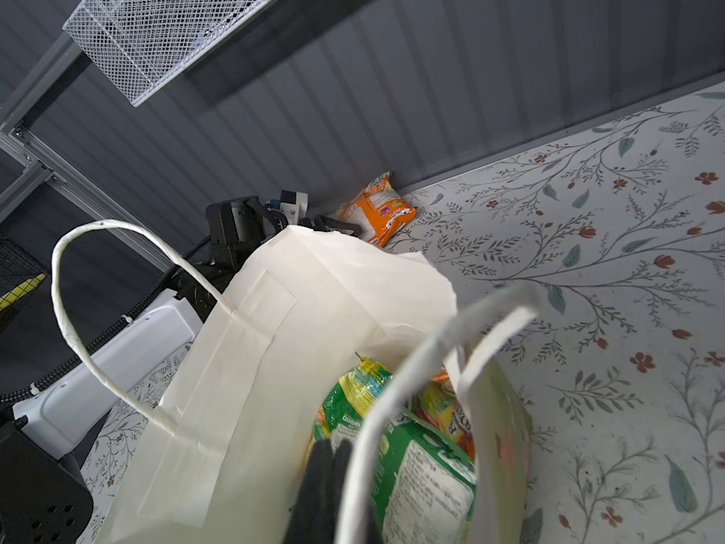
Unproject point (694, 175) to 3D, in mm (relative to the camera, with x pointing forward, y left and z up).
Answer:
(402, -357, 98)

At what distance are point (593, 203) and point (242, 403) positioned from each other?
1.471ft

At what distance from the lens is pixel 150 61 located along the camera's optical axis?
1.299ft

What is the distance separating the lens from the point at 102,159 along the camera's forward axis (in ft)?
2.257

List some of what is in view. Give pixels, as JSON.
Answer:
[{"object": "white cord handle", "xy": [57, 299]}]

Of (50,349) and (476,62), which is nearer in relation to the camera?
(476,62)

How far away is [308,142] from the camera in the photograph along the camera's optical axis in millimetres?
616

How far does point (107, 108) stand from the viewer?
0.593 meters

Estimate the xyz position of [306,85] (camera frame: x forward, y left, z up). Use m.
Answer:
(0.536, 0.092, 0.280)

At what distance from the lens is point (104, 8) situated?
35.4 cm

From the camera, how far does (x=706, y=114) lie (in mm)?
436

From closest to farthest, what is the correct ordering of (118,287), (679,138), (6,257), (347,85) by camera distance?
1. (679,138)
2. (347,85)
3. (6,257)
4. (118,287)

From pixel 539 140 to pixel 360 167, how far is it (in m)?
0.293

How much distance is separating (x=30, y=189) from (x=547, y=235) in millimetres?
944

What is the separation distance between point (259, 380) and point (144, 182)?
0.677 metres

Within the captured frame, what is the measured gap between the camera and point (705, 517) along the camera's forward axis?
26.6cm

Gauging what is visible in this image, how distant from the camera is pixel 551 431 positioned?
333 mm

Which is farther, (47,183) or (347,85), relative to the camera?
(47,183)
